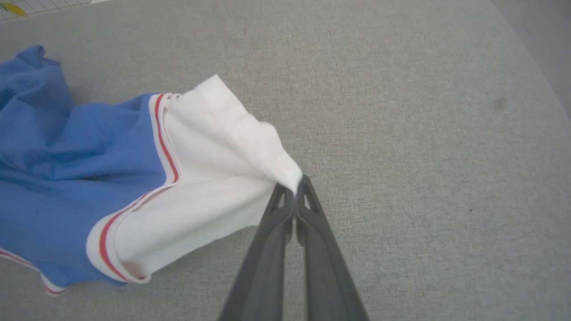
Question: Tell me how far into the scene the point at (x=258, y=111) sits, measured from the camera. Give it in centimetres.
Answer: 20.5

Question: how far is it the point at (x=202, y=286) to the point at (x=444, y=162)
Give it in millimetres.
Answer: 216

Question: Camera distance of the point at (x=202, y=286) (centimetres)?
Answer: 16.1

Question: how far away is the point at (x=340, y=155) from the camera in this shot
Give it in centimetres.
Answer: 18.7

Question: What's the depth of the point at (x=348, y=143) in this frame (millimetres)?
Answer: 190

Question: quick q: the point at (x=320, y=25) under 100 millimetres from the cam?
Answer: No.

